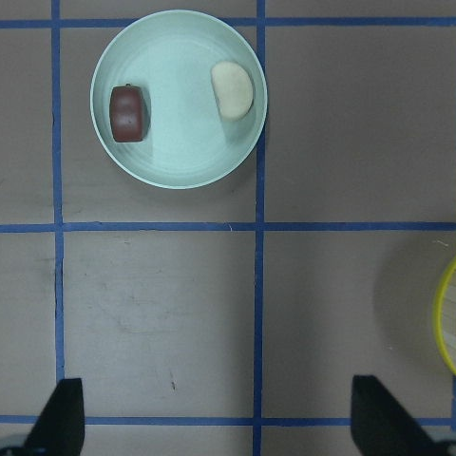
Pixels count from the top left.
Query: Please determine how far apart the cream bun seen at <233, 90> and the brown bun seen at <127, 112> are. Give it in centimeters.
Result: approx 11.7 cm
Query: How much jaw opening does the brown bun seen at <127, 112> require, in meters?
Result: The brown bun seen at <127, 112>: about 0.036 m.
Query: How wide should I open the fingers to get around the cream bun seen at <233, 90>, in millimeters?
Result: Best guess: 41 mm.
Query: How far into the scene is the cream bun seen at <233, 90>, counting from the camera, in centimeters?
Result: It's 47.7 cm away.
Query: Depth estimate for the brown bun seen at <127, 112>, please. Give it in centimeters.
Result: It's 48.0 cm away.
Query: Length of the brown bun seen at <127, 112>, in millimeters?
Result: It measures roughly 62 mm.
